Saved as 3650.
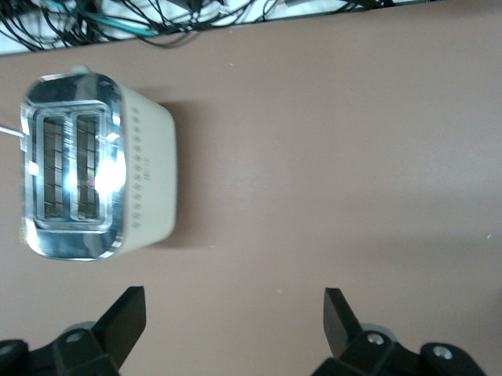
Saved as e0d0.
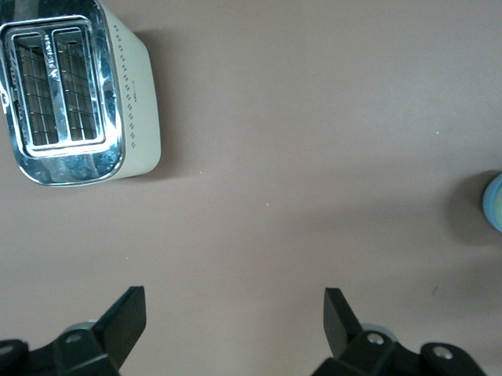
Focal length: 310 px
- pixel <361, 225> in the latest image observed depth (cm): 58
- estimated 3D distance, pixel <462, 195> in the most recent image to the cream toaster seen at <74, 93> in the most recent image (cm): 67
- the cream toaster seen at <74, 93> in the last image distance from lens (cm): 42
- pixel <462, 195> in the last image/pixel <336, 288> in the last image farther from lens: pixel <462, 195> in the last image
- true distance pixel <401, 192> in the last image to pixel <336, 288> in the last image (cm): 48
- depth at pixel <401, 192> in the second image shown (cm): 57
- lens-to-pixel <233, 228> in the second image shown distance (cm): 59
